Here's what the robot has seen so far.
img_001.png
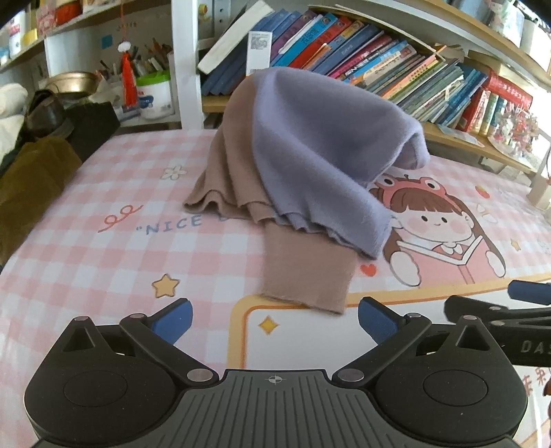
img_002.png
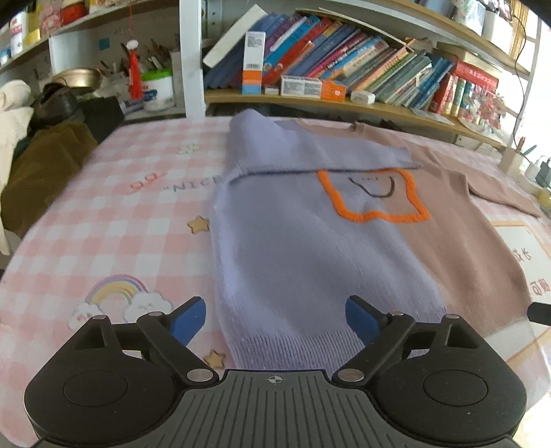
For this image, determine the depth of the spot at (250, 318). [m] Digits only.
0.17
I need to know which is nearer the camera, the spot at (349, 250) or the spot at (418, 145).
spot at (349, 250)
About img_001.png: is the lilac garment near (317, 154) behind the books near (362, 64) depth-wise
nope
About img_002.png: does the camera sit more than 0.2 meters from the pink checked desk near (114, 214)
yep
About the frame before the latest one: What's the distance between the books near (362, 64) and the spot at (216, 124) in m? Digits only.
0.32
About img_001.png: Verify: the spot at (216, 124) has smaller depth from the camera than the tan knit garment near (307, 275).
nope
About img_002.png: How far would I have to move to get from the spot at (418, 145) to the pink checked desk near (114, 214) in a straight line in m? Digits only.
0.53
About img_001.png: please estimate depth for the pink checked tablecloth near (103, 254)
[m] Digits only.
0.23
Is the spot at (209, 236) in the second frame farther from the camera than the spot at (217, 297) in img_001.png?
yep
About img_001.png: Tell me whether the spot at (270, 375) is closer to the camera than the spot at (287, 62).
yep
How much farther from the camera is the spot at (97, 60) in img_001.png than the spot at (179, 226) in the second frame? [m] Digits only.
0.25
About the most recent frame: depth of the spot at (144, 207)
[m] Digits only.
0.27
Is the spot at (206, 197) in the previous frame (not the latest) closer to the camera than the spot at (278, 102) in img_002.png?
yep
